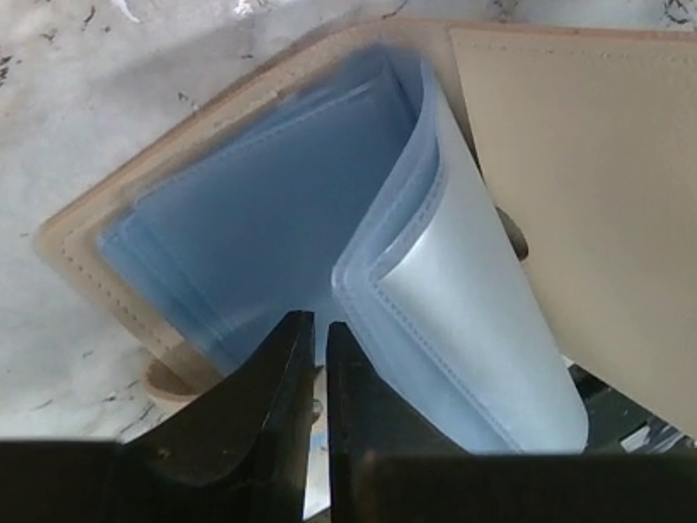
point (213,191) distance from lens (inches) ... 6
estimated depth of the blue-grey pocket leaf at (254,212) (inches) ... 6
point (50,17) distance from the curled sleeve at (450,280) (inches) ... 3
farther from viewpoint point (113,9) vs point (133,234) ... point (133,234)
